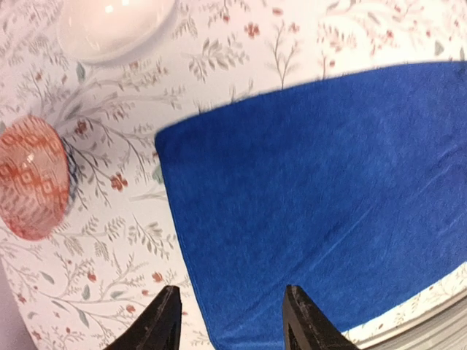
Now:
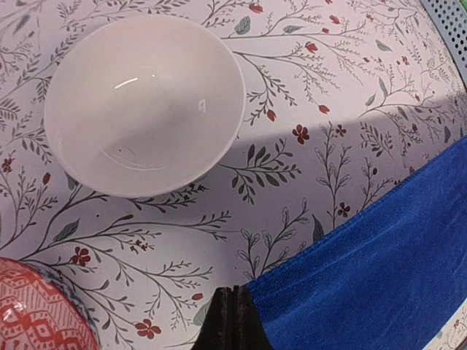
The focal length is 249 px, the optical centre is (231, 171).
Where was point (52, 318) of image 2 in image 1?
[55, 175]
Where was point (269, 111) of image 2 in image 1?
[224, 16]
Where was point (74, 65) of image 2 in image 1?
out of view
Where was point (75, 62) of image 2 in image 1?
out of view
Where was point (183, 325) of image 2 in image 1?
[144, 178]
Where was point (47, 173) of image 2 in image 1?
[65, 76]
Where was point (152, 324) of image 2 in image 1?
[122, 178]
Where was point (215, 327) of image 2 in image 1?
on the gripper
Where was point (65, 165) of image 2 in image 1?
[66, 51]
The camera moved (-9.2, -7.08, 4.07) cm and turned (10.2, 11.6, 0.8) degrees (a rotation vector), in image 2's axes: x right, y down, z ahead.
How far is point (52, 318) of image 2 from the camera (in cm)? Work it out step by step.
In image 1: (55, 175)
Lens distortion: too large to triangulate
Estimated depth ~ 13.5 cm
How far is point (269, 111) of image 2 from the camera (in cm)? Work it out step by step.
In image 1: (224, 16)
Lens distortion: too large to triangulate
Estimated depth ~ 21.0 cm
